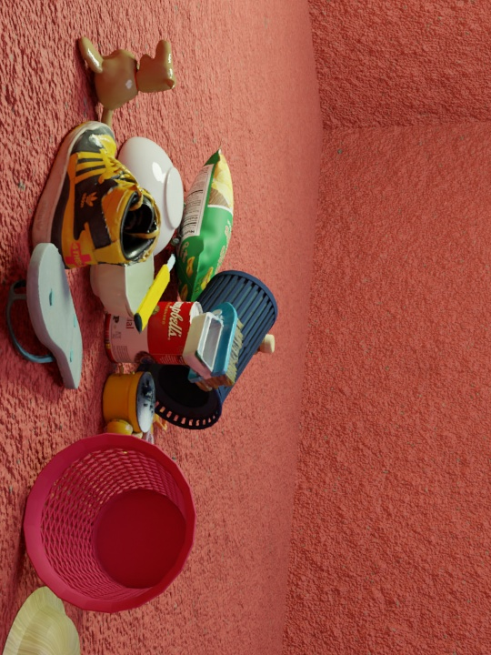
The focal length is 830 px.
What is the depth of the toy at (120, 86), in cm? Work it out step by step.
Edge pixels: (81, 56), (171, 56)
Actual size across the line of sight ~ 11.5 cm
Size in the image = 171 - 81 = 90 px
Depth = focal length * actual size / size in the image = 830 * 11.5 / 90 = 106.1 cm
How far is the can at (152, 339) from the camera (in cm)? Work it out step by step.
Edge pixels: (106, 328), (189, 331)
Actual size across the line of sight ~ 11.3 cm
Size in the image = sqrt((189 - 106)**2 + (331 - 328)**2) = 83 px
Depth = focal length * actual size / size in the image = 830 * 11.3 / 83 = 113.0 cm
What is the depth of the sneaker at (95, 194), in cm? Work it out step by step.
Edge pixels: (94, 120), (94, 265)
Actual size across the line of sight ~ 16.5 cm
Size in the image = 265 - 120 = 145 px
Depth = focal length * actual size / size in the image = 830 * 16.5 / 145 = 94.4 cm
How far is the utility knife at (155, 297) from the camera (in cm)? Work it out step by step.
Edge pixels: (173, 255), (136, 329)
Actual size across the line of sight ~ 10.9 cm
Size in the image = sqrt((173 - 136)**2 + (329 - 255)**2) = 83 px
Depth = focal length * actual size / size in the image = 830 * 10.9 / 83 = 109.0 cm
